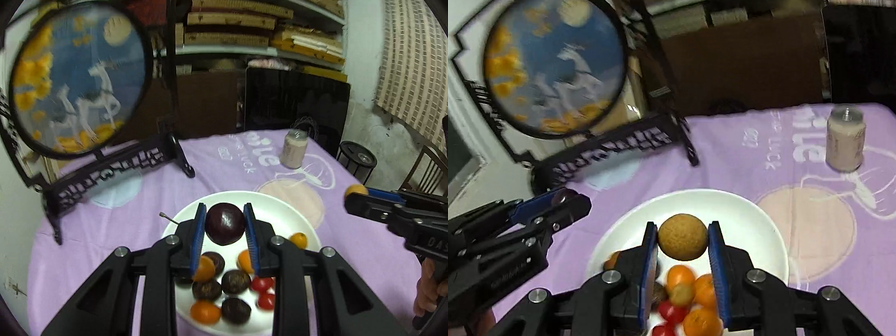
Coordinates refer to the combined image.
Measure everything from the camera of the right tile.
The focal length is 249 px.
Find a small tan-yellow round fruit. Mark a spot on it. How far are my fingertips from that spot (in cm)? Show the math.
Where the fingertips would meet: pixel (686, 234), depth ≈ 12.9 cm
Small tan-yellow round fruit: pixel (683, 236), depth ≈ 11.3 cm
Forward = object depth - fingertip depth = 11.3 - 12.9 = -1.6 cm
Right of the fingertips ≈ -0.2 cm
Down from the fingertips ≈ -0.4 cm
Distance = √(forward² + right² + down²) = √((-1.6)² + (-0.2)² + (-0.4)²) = 1.7 cm
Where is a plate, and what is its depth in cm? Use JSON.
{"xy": [752, 214], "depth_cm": 30.8}
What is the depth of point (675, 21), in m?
1.010
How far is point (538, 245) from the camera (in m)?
0.118
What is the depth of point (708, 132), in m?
0.543
